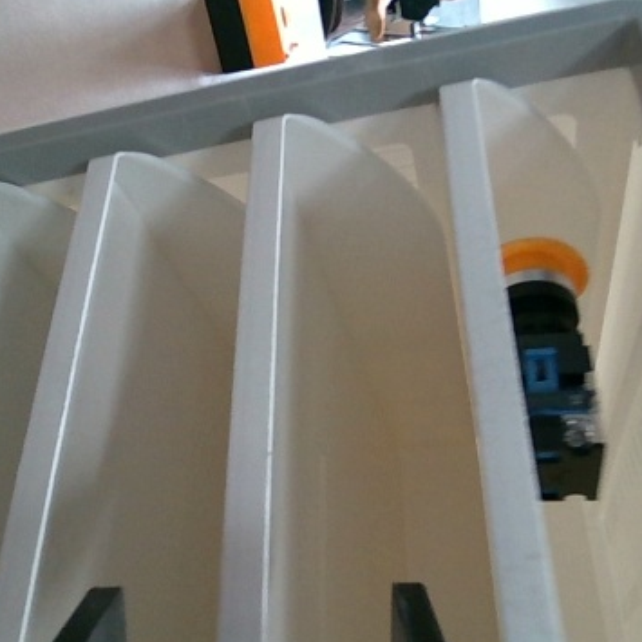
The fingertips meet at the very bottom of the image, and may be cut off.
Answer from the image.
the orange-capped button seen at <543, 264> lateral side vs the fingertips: right
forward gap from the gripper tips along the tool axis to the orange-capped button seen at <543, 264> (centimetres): 7.0
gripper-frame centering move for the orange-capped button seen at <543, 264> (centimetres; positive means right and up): (8.7, 8.5)
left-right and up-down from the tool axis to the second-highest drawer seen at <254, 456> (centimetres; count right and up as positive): (-0.3, 3.3)
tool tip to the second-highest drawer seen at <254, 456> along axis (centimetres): 2.5
